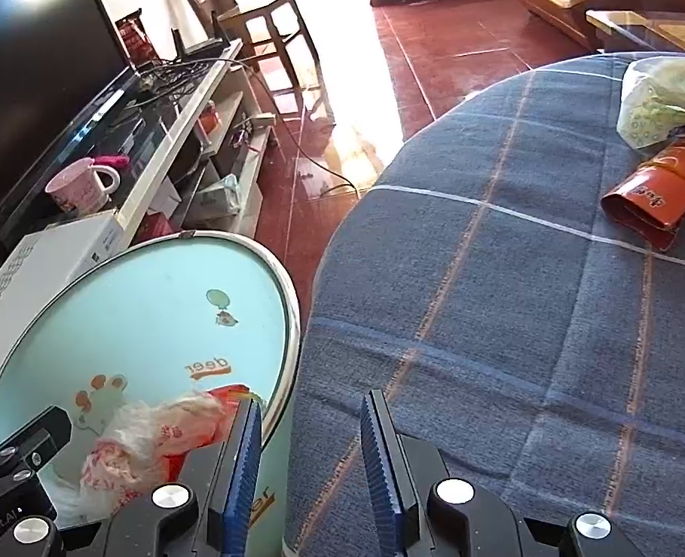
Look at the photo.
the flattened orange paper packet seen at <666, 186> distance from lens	191 millimetres
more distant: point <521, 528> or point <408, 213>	point <408, 213>
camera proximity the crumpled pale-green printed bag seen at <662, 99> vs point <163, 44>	the crumpled pale-green printed bag seen at <662, 99>
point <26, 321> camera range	487 millimetres
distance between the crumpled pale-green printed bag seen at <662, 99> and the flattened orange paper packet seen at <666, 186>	67 millimetres
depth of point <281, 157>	1686 millimetres
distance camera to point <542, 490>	128 millimetres
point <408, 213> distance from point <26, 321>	504 millimetres
